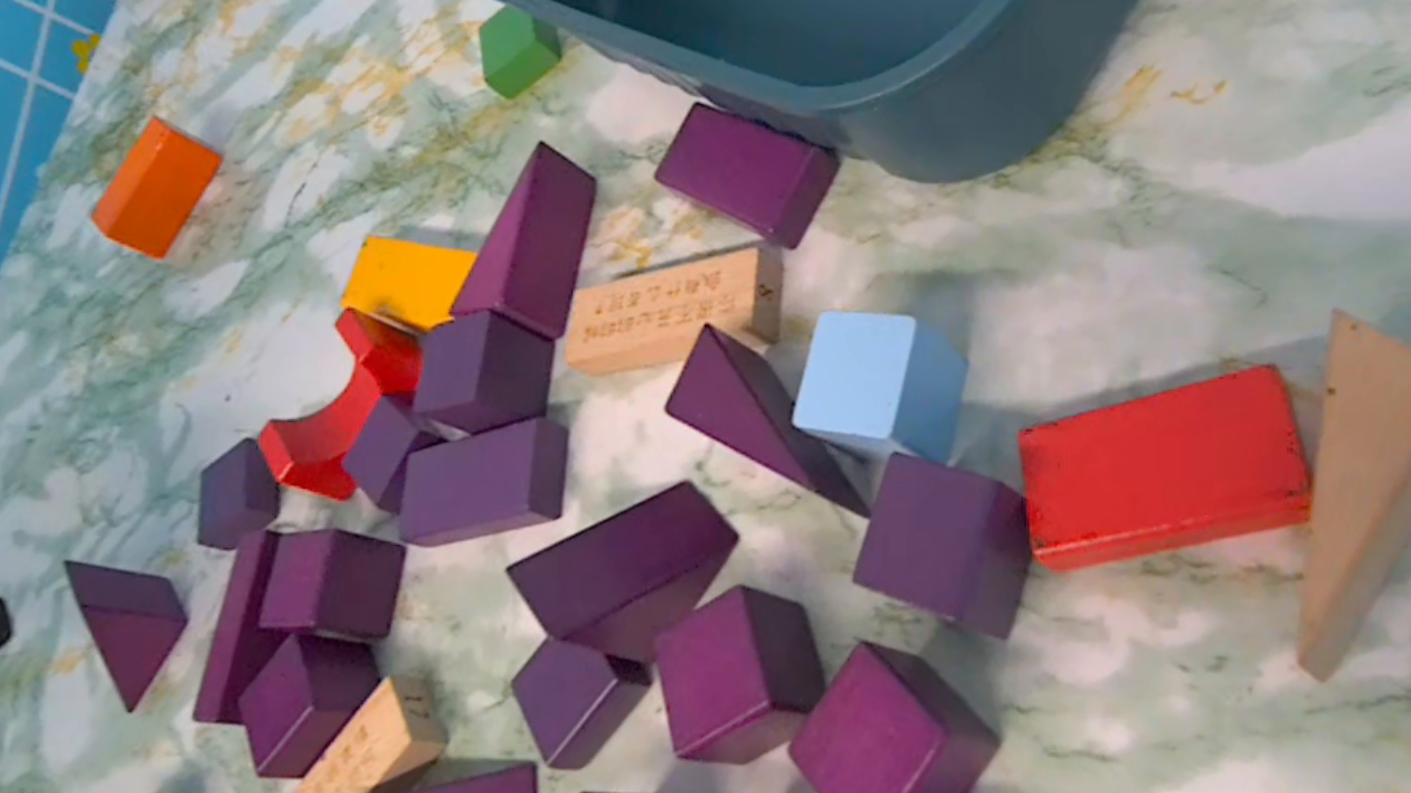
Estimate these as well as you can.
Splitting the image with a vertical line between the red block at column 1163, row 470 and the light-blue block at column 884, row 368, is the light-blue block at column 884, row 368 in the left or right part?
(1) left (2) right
1
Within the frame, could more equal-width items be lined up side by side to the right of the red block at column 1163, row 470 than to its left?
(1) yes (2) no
2
